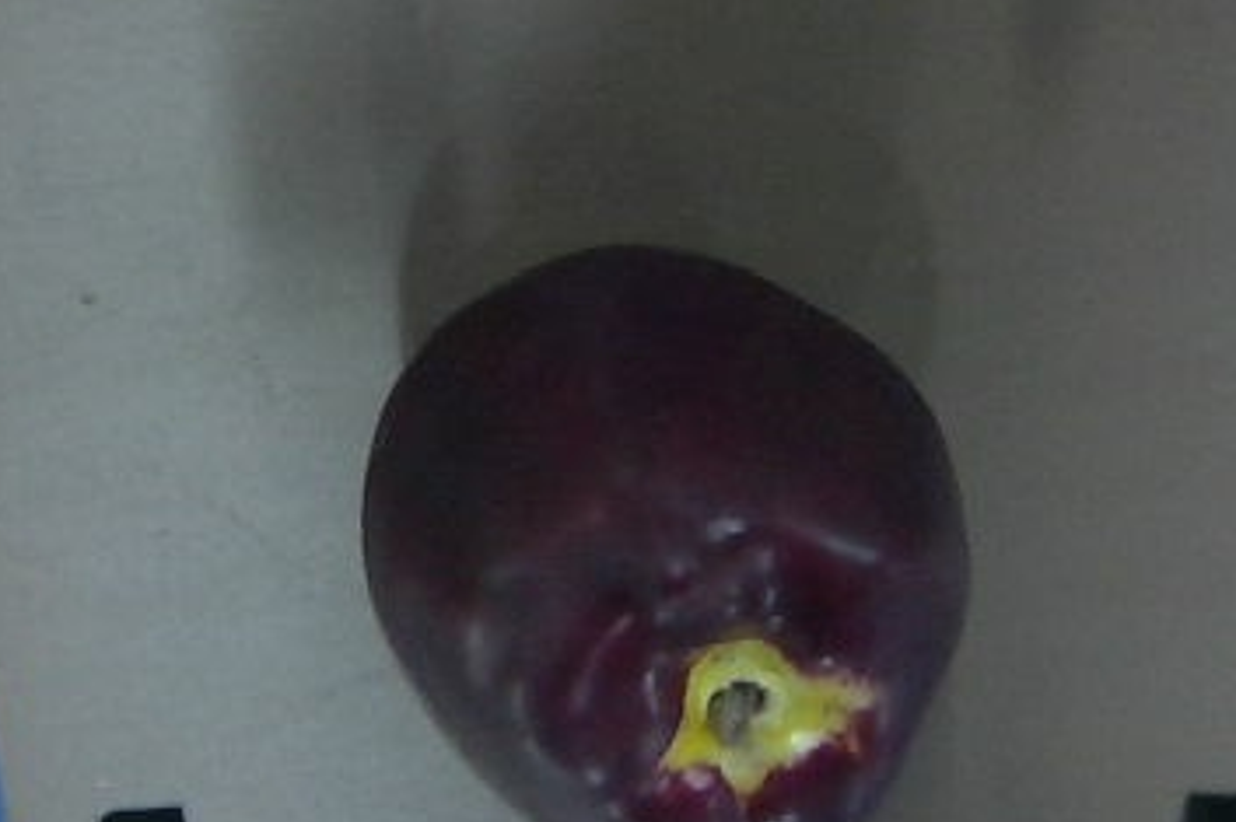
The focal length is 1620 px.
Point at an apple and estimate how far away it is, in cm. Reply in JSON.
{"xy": [667, 543], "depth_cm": 18.2}
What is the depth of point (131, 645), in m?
0.260
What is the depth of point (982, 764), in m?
0.280
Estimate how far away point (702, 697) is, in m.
0.183
